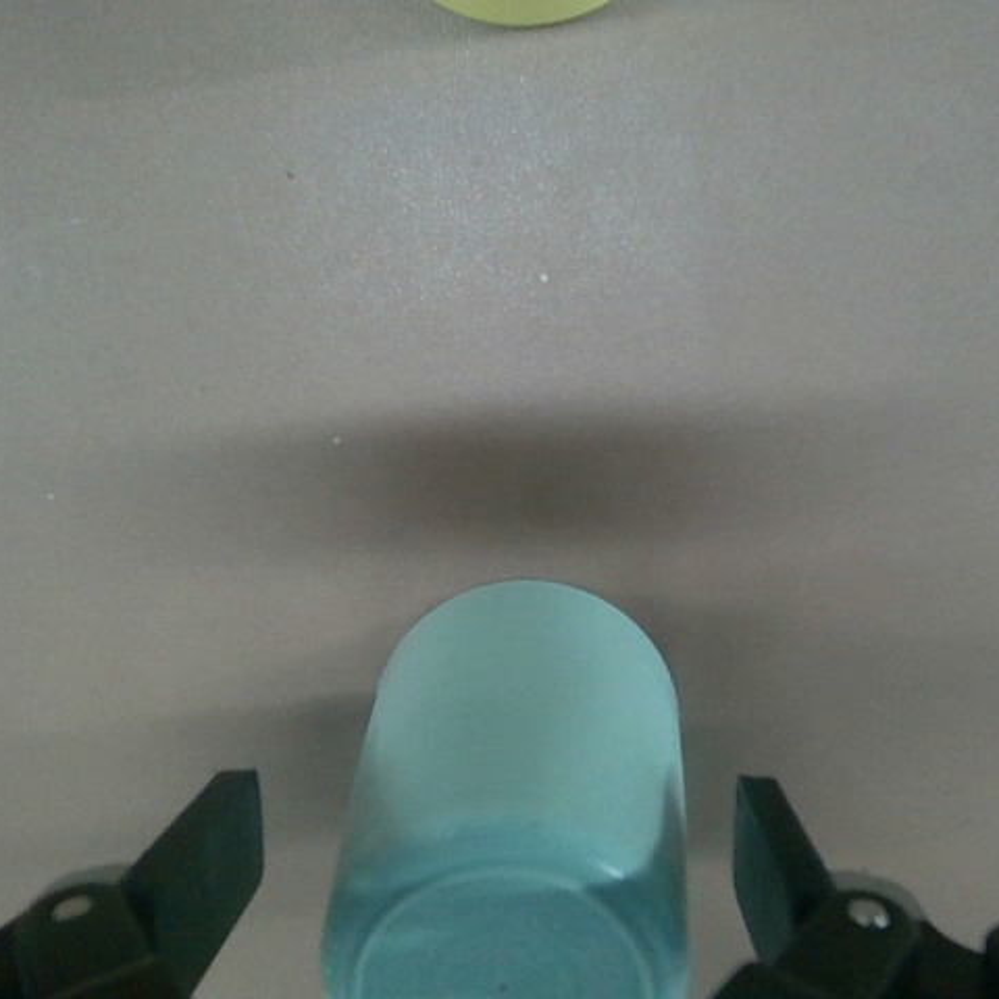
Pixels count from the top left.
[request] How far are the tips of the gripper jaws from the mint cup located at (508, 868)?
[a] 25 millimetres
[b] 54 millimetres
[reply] [b] 54 millimetres
